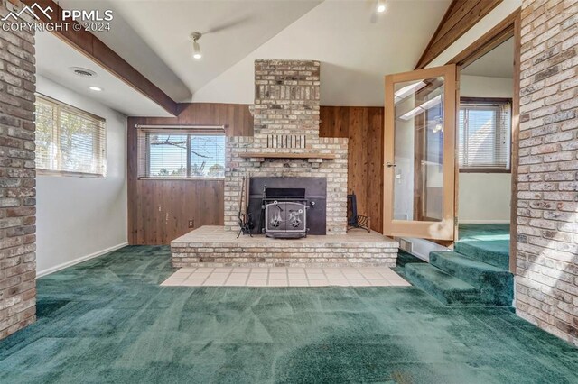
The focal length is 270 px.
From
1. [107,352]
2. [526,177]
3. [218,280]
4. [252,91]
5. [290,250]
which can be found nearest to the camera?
[107,352]

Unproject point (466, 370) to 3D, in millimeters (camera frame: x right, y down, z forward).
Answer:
(990, 995, 1490)

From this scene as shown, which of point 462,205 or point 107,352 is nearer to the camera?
point 107,352

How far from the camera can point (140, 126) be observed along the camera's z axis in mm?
4688

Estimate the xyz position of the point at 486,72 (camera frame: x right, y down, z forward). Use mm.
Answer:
(3185, -1931, 4312)

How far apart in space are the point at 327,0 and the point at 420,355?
365cm

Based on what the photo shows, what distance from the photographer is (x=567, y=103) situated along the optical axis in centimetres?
179

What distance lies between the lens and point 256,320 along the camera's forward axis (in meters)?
2.03

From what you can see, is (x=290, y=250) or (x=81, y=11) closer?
(x=81, y=11)

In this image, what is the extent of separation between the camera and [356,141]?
500cm

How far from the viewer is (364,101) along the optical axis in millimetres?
4816

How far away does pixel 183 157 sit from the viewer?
15.8 feet

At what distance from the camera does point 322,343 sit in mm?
1730

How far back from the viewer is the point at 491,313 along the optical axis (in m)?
2.18

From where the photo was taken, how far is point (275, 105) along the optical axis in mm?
3928

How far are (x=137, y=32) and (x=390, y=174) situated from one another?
3.25 meters

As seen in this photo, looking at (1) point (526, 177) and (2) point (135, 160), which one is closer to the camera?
(1) point (526, 177)

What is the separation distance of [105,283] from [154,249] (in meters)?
1.62

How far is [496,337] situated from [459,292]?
518 millimetres

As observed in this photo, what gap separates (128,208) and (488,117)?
253 inches

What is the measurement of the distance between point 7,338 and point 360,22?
4501 mm

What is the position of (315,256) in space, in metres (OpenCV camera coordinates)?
(0.34, 0.83, 3.45)

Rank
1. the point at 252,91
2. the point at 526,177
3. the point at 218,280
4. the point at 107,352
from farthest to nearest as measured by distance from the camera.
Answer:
the point at 252,91 → the point at 218,280 → the point at 526,177 → the point at 107,352
